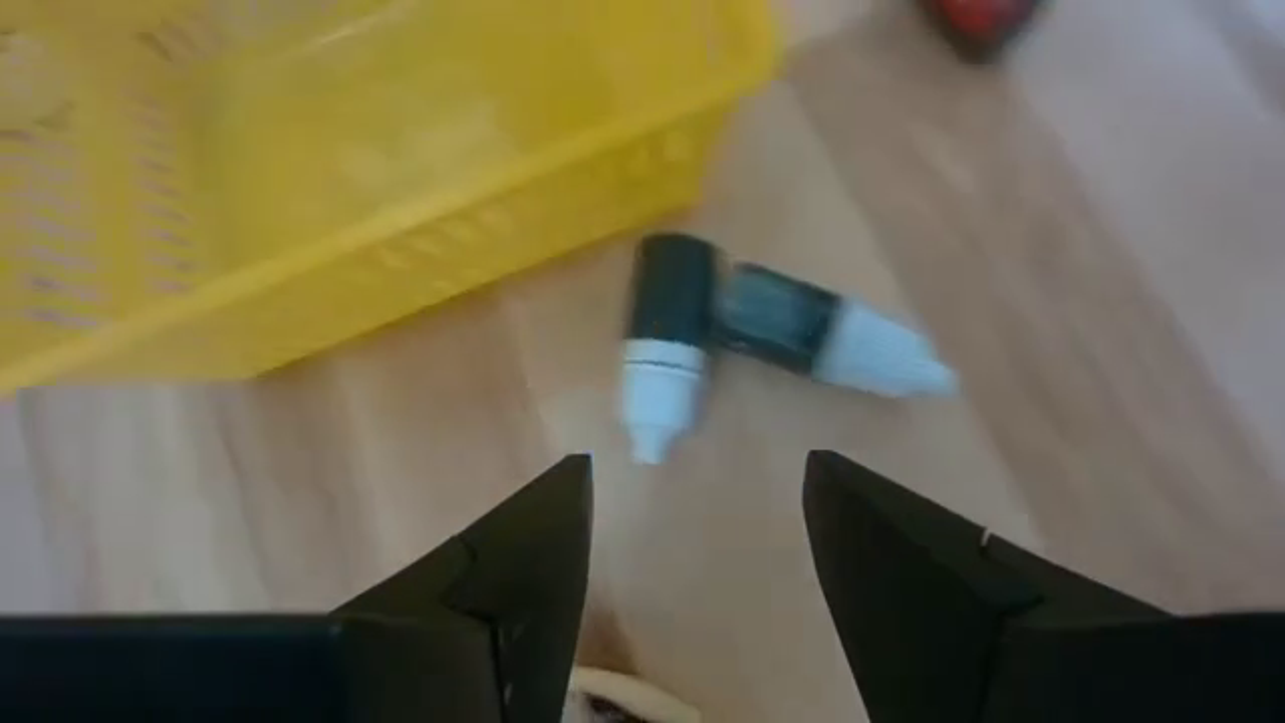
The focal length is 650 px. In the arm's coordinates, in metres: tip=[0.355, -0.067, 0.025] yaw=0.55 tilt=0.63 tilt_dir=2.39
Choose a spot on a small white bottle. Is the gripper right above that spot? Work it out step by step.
Small white bottle: pixel (675, 264)
Going straight down, the gripper lands at: (724, 494)
Gap right in the image ≈ -0.008 m
Gap up in the image ≈ 0.047 m
Image right, in the arm's axes = (cos(yaw), sin(yaw)) = (cos(0.55), sin(0.55)) = (0.853, 0.523)
Image up, in the arm's axes = (-sin(yaw), cos(yaw)) = (-0.523, 0.853)
Move = gap right * image right + gap up * image up = -0.008 * (0.853, 0.523) + 0.047 * (-0.523, 0.853) = (-0.031, 0.036) m
Goal = tip + move = (0.355, -0.067) + (-0.031, 0.036) = (0.324, -0.031) m
Distance to move = sqrt((-0.031)^2 + 0.036^2) = 0.048 m
Lined up (within 0.02 m)? 0.048 >= 0.02, so no
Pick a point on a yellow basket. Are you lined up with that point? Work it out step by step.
Yellow basket: pixel (292, 163)
Going straight down, the gripper lands at: (724, 494)
Gap right in the image ≈ -0.114 m
Gap up in the image ≈ 0.089 m
Image right, in the arm's axes = (cos(yaw), sin(yaw)) = (cos(0.55), sin(0.55)) = (0.853, 0.523)
Image up, in the arm's axes = (-sin(yaw), cos(yaw)) = (-0.523, 0.853)
Move = gap right * image right + gap up * image up = -0.114 * (0.853, 0.523) + 0.089 * (-0.523, 0.853) = (-0.144, 0.016) m
Goal = tip + move = (0.355, -0.067) + (-0.144, 0.016) = (0.211, -0.051) m
Distance to move = sqrt((-0.144)^2 + 0.016^2) = 0.145 m
Lined up (within 0.02 m)? 0.145 >= 0.02, so no
